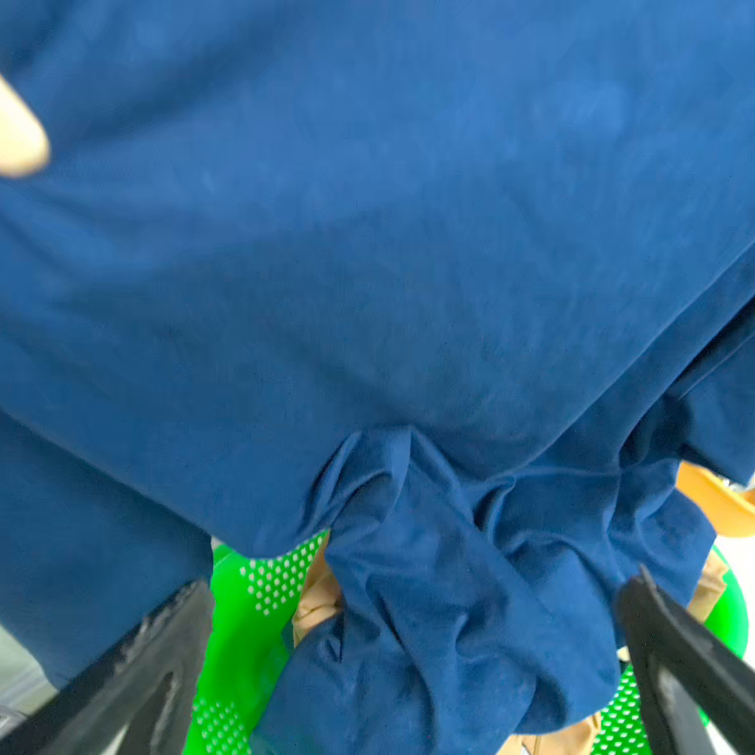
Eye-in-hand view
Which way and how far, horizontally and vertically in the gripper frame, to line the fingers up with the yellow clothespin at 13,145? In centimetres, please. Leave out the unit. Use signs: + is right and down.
[-7.3, -8.7]
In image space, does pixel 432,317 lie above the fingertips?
yes
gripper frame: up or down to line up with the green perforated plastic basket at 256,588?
down
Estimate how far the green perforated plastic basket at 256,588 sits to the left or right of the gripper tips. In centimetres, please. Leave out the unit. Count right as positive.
-11.9
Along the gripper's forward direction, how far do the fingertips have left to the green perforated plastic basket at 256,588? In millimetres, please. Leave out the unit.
142
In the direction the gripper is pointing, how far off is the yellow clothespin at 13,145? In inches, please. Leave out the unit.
0.8
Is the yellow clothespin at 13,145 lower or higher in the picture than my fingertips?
higher
